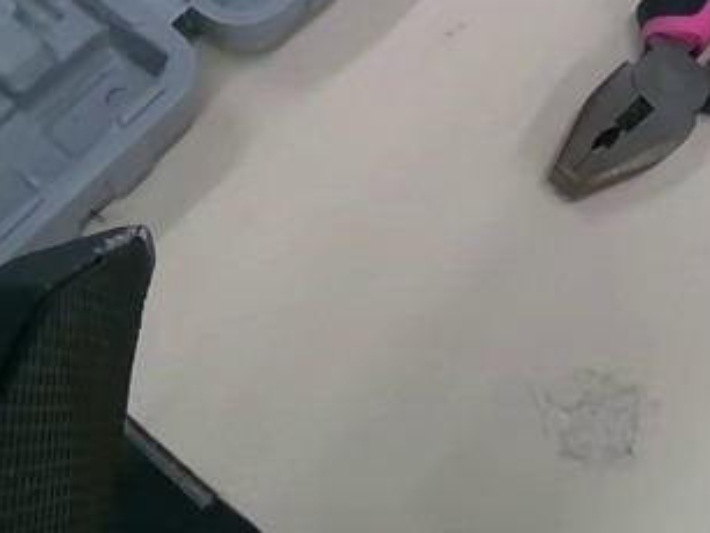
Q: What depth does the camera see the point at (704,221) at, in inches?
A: Close to 9.6 inches.
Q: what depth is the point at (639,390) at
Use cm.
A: Around 22.9 centimeters.
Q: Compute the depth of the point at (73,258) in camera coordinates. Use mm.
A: It's about 86 millimeters away.
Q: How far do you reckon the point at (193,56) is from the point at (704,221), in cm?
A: 14.5 centimeters or so.
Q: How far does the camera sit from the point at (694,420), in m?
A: The camera is 0.226 meters from the point at (694,420).
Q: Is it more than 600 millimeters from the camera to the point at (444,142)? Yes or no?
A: No
